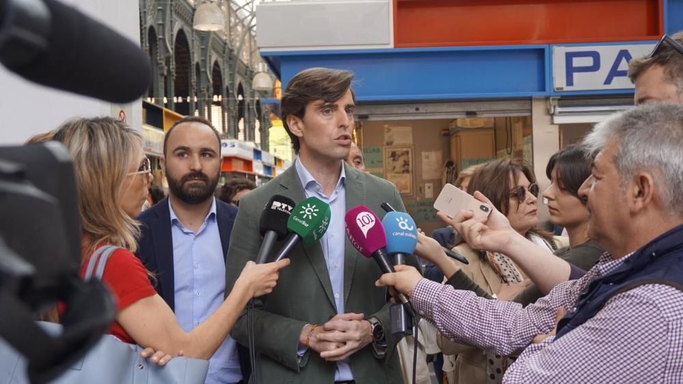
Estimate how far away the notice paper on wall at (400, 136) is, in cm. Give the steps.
Edges: (383, 135), (412, 135)
Physical size ≈ 29.3 cm
Apparent size = 412 − 383 = 29 px
Focal length ≈ 690 px
Distance from the camera = focal length × physical size ÷ apparent size = 690 × 29.3 ÷ 29 = 697.1 cm
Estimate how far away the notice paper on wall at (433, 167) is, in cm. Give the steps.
Edges: (432, 150), (432, 179)
Physical size ≈ 29.9 cm
Apparent size = 179 − 150 = 29 px
Distance from the camera = focal length × physical size ÷ apparent size = 690 × 29.9 ÷ 29 = 711.4 cm
